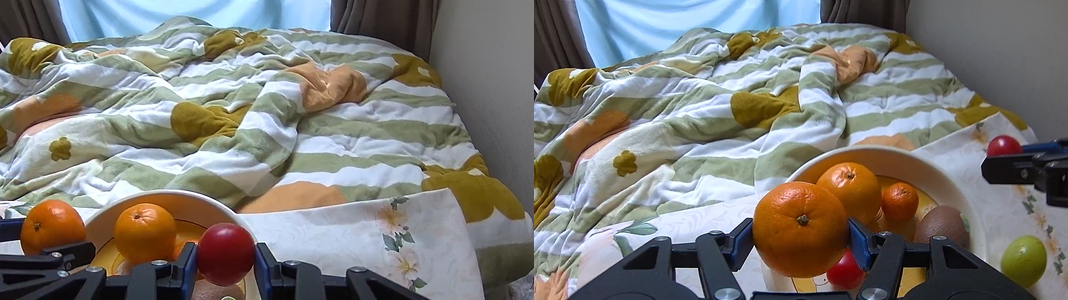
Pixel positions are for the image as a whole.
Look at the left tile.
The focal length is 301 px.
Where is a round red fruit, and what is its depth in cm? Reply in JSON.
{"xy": [225, 249], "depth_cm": 12.9}
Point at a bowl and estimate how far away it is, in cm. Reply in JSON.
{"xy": [179, 195], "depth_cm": 28.7}
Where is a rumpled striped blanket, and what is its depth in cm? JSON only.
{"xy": [219, 124], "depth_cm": 63.2}
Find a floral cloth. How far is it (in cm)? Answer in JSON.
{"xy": [360, 237], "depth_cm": 27.2}
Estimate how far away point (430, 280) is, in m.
0.222
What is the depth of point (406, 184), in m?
0.447
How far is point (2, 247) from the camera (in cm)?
30.3
